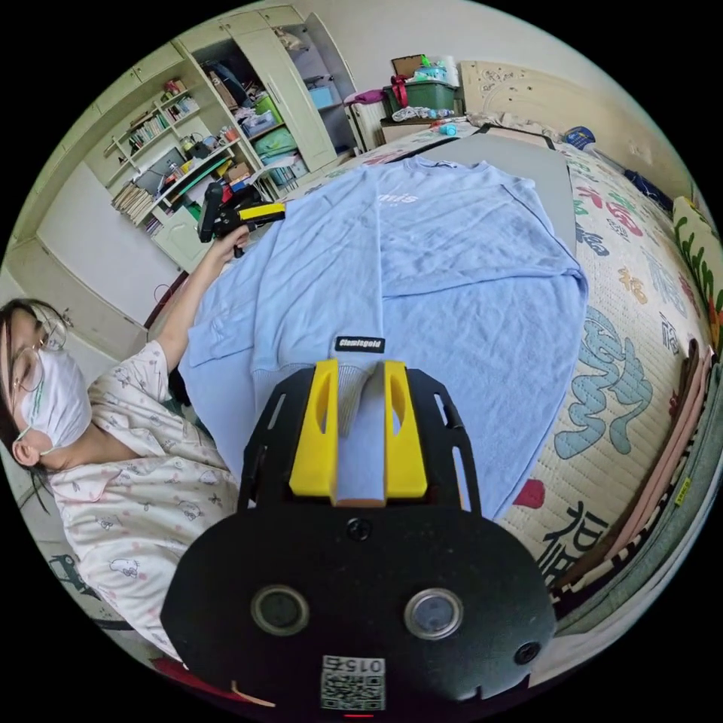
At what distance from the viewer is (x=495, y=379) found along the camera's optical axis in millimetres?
157

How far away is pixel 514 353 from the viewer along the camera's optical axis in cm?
15.8

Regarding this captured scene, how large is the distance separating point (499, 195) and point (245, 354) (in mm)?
465

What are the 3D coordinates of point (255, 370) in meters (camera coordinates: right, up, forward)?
(-0.119, -0.004, 0.227)

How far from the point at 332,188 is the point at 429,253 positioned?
360 millimetres

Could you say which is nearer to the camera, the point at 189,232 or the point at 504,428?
the point at 504,428

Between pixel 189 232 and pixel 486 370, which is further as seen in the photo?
pixel 189 232

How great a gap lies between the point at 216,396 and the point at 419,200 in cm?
43.5

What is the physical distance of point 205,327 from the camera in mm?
286

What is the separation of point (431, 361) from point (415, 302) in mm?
67

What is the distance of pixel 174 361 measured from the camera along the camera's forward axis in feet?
1.371

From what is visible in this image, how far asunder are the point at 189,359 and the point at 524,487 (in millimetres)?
451

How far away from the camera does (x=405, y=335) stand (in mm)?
198

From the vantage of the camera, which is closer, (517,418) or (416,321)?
(517,418)

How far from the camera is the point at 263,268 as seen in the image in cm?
32.1

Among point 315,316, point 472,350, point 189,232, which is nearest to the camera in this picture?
point 472,350

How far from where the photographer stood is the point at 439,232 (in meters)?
0.238

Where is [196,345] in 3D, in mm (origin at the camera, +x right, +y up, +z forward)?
(-259, 34, 281)

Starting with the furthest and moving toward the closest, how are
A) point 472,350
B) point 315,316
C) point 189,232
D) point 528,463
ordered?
point 189,232, point 315,316, point 472,350, point 528,463

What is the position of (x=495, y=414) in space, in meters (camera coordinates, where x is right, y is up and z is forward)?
(0.107, -0.038, 0.146)

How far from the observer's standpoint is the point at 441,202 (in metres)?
0.269

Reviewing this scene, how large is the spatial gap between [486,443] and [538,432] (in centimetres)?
4.6

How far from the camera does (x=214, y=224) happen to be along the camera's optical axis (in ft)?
1.094
